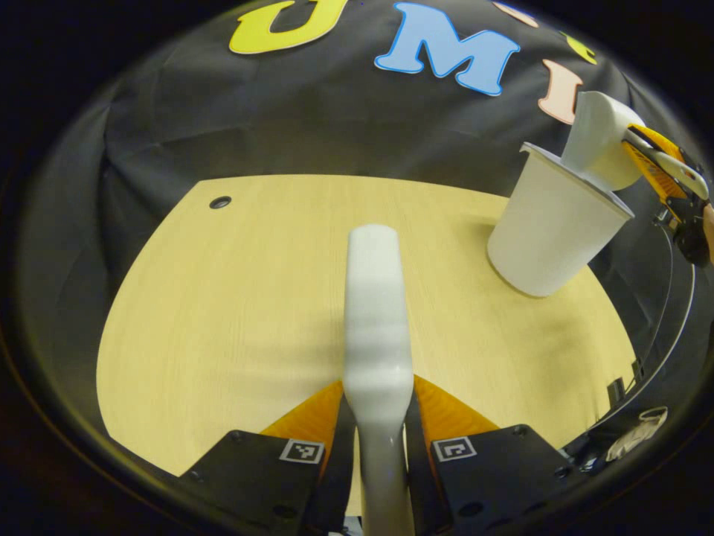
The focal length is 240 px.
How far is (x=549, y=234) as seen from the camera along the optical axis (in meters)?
0.294

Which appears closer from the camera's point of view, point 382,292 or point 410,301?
point 382,292

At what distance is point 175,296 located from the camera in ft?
1.116

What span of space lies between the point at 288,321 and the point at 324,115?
21.48 inches

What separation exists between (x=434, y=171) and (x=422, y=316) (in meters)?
0.507

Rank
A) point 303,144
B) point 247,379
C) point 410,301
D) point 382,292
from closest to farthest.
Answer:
point 382,292 < point 247,379 < point 410,301 < point 303,144

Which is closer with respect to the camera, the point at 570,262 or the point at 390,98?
the point at 570,262

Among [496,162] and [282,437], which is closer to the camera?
[282,437]

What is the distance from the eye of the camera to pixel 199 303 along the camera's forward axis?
0.343 m

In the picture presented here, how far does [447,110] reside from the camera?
1.501ft

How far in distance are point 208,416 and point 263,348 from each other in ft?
0.496

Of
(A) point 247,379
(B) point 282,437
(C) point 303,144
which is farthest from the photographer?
(C) point 303,144

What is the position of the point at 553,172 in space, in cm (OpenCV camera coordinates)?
(29.4, -16.9, 24.0)

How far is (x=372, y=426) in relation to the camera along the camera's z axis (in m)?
0.093

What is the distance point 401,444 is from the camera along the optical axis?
0.286ft

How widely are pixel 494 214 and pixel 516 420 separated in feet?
1.996

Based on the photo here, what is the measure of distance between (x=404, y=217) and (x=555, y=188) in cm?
34.2

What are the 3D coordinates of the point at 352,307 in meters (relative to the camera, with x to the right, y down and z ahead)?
(-0.003, 0.025, 0.130)

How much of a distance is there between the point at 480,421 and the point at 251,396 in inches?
11.51

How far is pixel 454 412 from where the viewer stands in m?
0.088

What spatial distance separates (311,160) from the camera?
59.0 cm

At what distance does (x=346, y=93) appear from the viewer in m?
0.432

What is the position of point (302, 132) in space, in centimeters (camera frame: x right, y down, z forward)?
(-15.0, -40.0, 51.5)
